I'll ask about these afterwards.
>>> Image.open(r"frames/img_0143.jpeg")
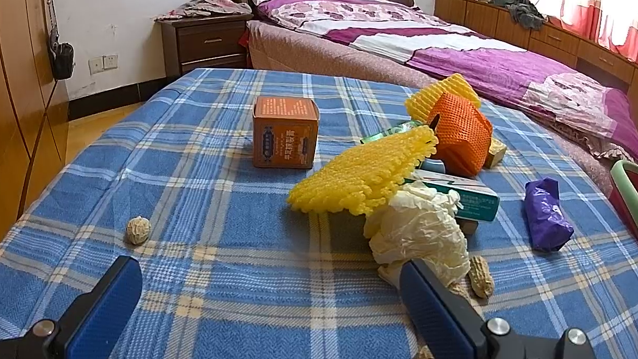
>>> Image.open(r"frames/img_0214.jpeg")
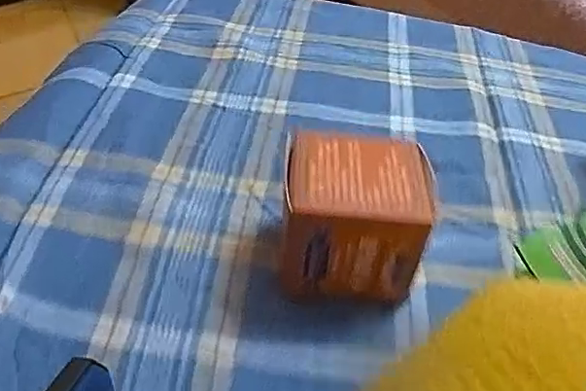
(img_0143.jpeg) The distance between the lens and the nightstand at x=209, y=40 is 1589 mm.
